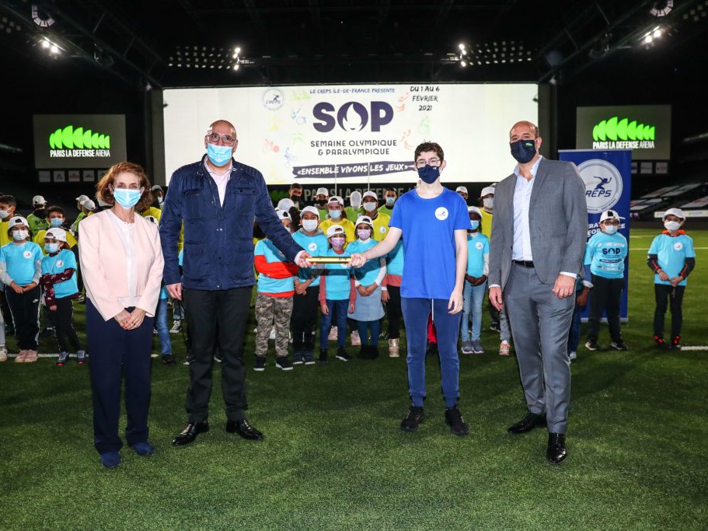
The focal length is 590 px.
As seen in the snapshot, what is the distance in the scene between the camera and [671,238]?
24.8ft

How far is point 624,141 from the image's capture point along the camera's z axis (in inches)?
872

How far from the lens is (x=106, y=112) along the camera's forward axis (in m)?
18.9

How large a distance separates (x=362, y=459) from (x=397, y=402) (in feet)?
4.52

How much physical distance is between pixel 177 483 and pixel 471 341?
4.66 m

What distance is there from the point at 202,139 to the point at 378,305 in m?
11.7

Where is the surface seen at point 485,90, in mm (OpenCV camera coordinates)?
(3853, -5137, 17428)

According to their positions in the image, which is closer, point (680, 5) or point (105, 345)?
point (105, 345)

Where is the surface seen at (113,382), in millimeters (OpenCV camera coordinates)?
(-1613, 783, 3922)

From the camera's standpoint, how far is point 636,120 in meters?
22.5

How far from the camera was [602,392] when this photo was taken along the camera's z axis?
18.4 ft

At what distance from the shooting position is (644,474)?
371 cm

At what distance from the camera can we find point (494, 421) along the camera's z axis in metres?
4.78

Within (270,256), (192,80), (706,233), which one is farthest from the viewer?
(706,233)

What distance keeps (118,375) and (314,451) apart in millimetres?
1440

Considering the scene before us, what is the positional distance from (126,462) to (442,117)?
49.8 ft

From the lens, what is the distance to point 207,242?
414 centimetres

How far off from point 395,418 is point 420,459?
2.90 ft

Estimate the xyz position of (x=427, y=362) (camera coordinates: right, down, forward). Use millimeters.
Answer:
(850, 1132, 6898)

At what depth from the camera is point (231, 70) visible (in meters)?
18.3

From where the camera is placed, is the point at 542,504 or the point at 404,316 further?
the point at 404,316

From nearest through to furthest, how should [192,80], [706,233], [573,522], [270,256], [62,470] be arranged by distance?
[573,522], [62,470], [270,256], [192,80], [706,233]

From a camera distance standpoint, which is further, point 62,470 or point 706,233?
point 706,233
